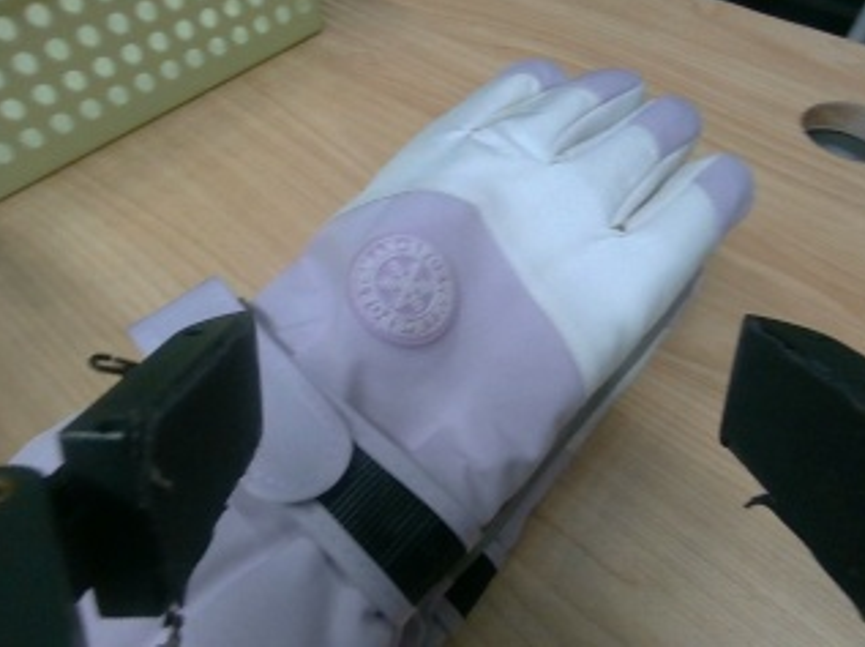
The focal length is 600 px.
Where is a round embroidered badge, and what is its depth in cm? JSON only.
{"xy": [402, 298], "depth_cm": 15.1}
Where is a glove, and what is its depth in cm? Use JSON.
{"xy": [467, 312], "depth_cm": 15.4}
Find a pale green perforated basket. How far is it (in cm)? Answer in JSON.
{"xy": [9, 77], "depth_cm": 25.5}
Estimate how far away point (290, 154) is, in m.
0.299
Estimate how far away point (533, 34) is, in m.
0.360
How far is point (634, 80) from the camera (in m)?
0.202
